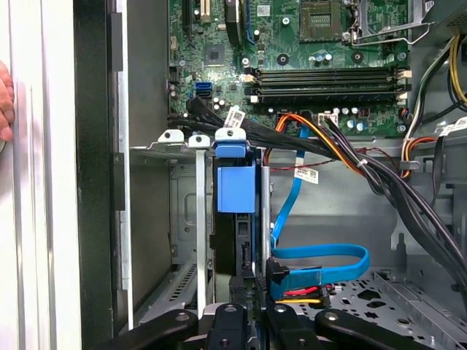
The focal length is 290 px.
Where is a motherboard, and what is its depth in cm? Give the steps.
Position in the image: (268, 58)
Edge pixels: (169, 68), (408, 68)
Size in pixels = 408 − 169 = 239 px
True size ≈ 24.2 cm
Depth = focal length × true size ÷ size in pixels = 290 × 24.2 ÷ 239 = 29.4 cm
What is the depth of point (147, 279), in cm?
23.4
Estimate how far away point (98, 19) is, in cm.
15.3
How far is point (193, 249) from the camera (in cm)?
32.6
